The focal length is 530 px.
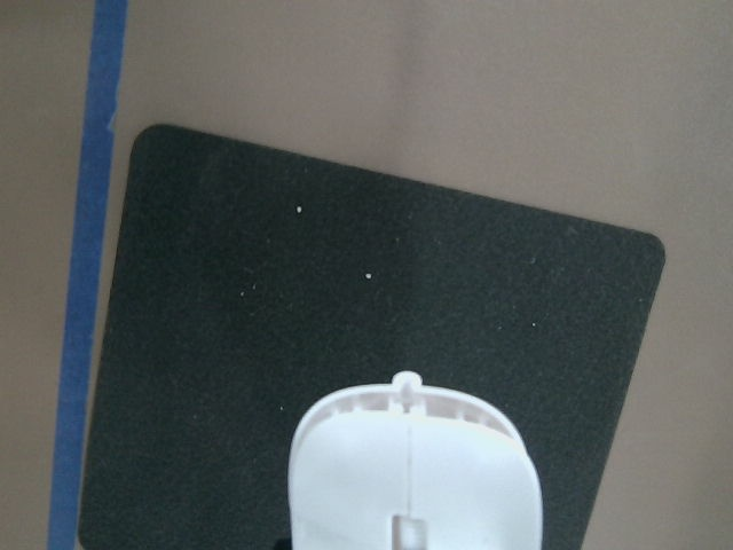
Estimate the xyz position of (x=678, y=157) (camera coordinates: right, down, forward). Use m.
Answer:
(0.124, -0.048, 0.211)

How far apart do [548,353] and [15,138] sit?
21.0 centimetres

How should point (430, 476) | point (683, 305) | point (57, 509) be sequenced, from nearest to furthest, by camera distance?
point (430, 476) < point (57, 509) < point (683, 305)

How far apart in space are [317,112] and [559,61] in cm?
9.2

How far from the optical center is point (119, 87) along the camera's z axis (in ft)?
0.583

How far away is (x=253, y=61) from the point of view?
0.182 metres

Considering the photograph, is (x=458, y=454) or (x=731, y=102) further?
(x=731, y=102)

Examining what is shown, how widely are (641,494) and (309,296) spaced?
17.4 centimetres

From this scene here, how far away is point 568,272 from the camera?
21.3 centimetres

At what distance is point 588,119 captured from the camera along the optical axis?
0.667ft

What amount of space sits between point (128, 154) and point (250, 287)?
6.1cm

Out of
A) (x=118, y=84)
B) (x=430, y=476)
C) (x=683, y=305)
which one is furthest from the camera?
(x=683, y=305)

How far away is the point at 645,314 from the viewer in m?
0.221

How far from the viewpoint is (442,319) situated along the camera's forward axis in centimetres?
20.8

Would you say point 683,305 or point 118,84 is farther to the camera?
point 683,305

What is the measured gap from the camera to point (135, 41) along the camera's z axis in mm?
176

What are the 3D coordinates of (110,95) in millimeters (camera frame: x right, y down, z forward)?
(-86, -61, 178)

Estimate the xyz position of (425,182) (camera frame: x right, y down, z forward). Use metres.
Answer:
(0.022, -0.035, 0.198)

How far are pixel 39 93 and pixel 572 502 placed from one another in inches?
10.22

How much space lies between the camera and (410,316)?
206 mm

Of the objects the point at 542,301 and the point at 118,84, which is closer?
the point at 118,84

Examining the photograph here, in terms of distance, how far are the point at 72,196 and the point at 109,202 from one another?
0.012m

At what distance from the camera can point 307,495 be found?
0.138 metres
